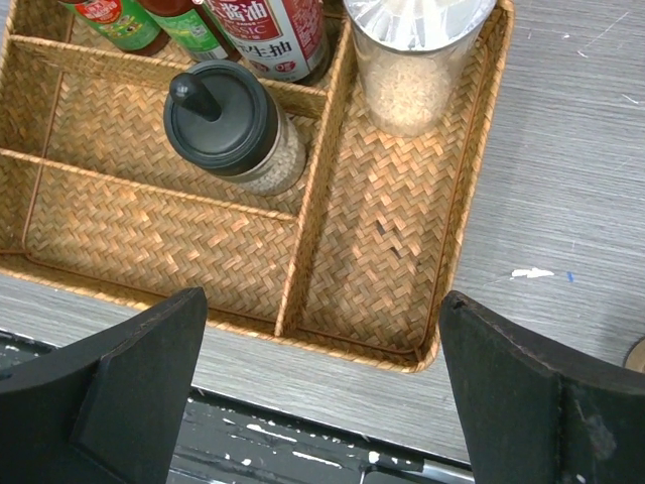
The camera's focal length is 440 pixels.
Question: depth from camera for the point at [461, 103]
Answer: The depth is 33.0 centimetres.

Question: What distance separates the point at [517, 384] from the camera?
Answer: Estimated at 8.9 centimetres.

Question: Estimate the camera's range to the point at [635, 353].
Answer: Approximately 30.2 centimetres.

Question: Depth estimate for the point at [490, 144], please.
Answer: It's about 32.8 centimetres away.

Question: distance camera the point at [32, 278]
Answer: About 31.1 centimetres from the camera.

